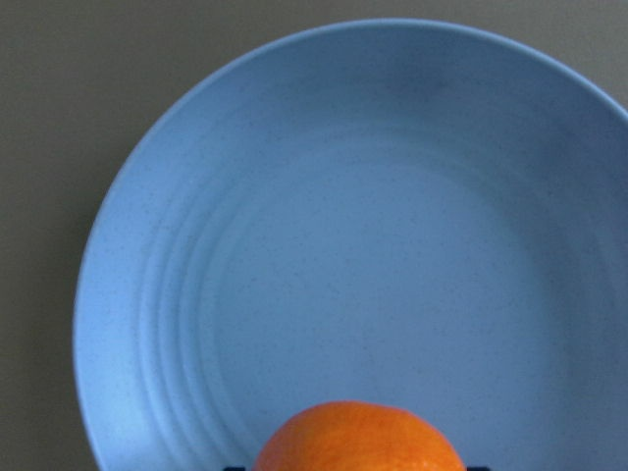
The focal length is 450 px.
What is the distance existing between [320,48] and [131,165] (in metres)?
0.082

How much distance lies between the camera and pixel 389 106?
0.177 meters

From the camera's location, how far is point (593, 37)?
17.7 cm

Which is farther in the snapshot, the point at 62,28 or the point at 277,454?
the point at 62,28

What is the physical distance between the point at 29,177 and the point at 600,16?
25.2cm

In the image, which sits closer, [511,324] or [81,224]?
[511,324]

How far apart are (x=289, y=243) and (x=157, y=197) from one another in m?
0.056

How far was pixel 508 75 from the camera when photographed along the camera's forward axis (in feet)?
0.520

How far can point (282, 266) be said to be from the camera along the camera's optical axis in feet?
0.620

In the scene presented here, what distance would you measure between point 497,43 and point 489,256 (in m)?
0.078

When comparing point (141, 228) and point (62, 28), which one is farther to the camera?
point (62, 28)

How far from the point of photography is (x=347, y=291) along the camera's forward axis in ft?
0.607

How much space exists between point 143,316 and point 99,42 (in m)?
0.125

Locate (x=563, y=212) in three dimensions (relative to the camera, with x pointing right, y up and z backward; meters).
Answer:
(0.093, 0.008, -0.170)

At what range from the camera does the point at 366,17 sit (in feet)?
0.620

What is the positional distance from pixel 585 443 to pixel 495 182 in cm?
10.3

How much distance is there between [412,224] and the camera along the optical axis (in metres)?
0.182

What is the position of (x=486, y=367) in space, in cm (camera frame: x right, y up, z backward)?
(6.7, -5.2, -17.7)

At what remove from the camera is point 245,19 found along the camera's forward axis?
0.197 metres

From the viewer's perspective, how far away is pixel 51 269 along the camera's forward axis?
0.671 feet

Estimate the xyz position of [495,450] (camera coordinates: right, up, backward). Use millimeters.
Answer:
(69, -84, -175)

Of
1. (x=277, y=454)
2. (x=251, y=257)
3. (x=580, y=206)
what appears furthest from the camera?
(x=251, y=257)

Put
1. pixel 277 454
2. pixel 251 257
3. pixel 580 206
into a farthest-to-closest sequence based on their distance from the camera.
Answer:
pixel 251 257
pixel 580 206
pixel 277 454
